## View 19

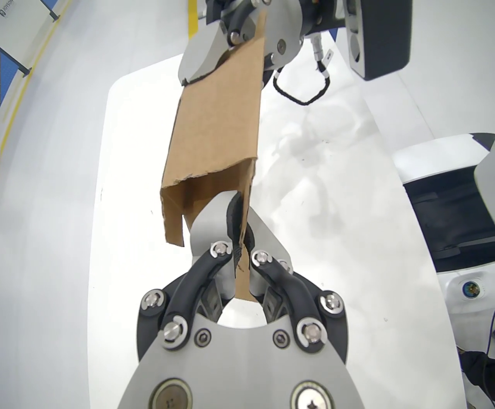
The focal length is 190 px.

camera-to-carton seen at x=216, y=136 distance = 4.4 inches.
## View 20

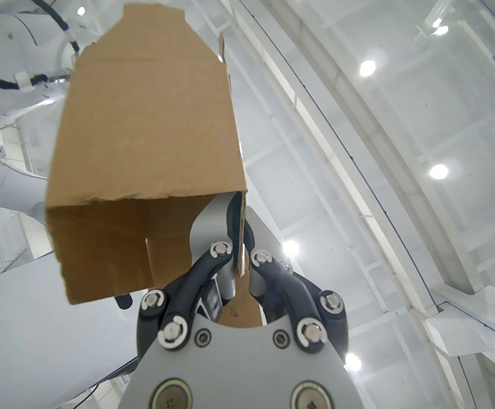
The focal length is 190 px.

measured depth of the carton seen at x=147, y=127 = 4.4 inches.
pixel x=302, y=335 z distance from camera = 2.5 inches.
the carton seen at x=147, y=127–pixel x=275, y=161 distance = 206.3 inches.
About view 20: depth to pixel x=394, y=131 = 142.8 inches.
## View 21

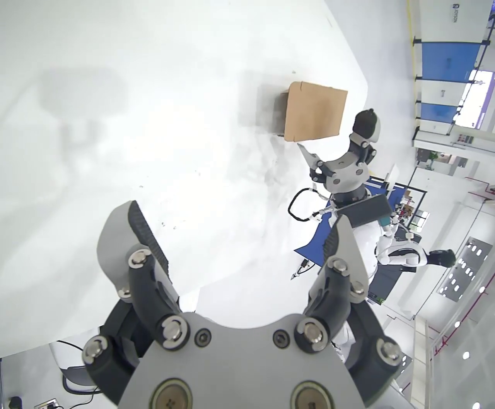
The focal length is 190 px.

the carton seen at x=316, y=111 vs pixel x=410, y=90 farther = Pixel x=410, y=90.
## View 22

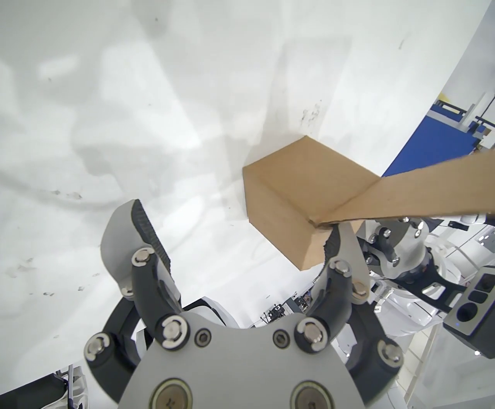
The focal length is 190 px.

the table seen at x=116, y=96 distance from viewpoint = 3.2 inches.
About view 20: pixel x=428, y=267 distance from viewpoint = 154.3 inches.
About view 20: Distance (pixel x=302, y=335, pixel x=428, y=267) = 230.9 inches.
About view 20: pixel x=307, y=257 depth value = 188.6 inches.
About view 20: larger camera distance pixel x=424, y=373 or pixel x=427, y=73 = Pixel x=424, y=373.
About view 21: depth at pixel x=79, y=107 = 6.5 inches.
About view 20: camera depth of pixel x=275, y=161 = 200.5 inches.
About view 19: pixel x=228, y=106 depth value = 4.5 inches.
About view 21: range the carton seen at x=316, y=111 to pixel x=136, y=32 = 10.5 inches.
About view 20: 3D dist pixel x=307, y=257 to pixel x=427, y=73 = 169.0 inches.
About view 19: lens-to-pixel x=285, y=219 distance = 12.2 inches.
